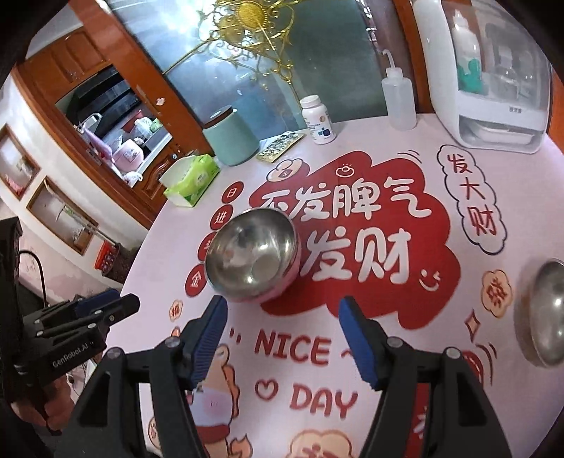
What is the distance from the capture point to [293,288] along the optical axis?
268mm

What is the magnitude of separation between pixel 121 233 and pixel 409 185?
1770 millimetres

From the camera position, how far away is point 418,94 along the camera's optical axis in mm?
324

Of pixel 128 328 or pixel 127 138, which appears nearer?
pixel 128 328

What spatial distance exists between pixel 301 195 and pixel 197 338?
306 millimetres

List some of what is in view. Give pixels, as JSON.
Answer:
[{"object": "small steel bowl", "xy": [545, 312]}]

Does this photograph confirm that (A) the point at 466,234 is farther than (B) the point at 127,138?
No

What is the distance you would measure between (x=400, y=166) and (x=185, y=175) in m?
0.479

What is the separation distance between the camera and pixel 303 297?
10.07 inches

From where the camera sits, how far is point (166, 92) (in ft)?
1.450

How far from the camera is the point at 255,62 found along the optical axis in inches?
14.96

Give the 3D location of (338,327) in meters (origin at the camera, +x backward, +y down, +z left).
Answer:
(-0.218, 0.094, -0.061)

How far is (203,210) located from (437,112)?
1.833 feet

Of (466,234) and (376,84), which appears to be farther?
(376,84)

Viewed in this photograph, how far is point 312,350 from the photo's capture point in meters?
0.215

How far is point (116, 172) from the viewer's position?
0.939 m

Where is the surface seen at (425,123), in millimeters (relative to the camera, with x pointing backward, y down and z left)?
(-329, -253, -303)

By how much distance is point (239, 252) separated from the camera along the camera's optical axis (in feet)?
0.904
